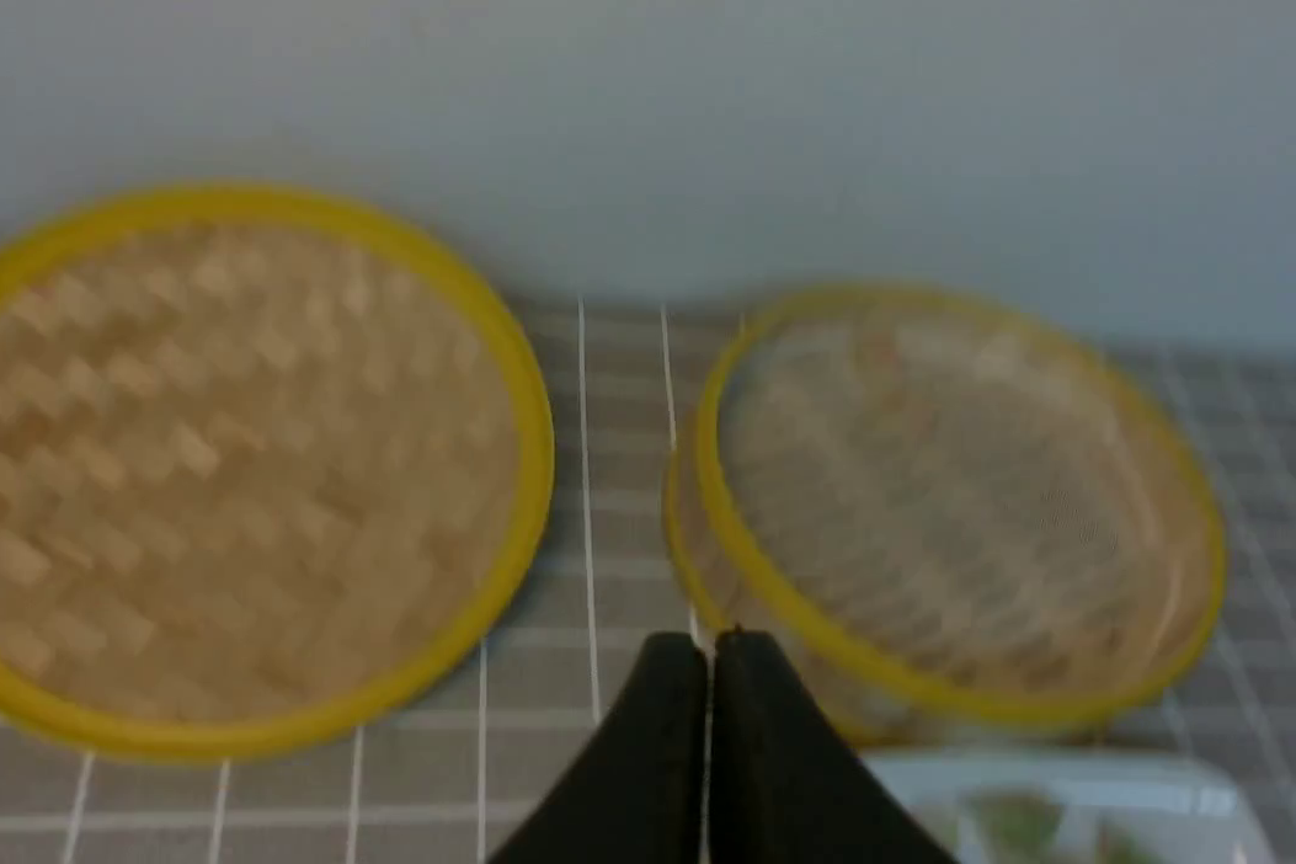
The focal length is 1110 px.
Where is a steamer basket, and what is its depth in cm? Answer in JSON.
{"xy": [939, 508], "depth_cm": 49.5}
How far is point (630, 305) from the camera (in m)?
0.549
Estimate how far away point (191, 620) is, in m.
0.401
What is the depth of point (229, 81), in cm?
46.2
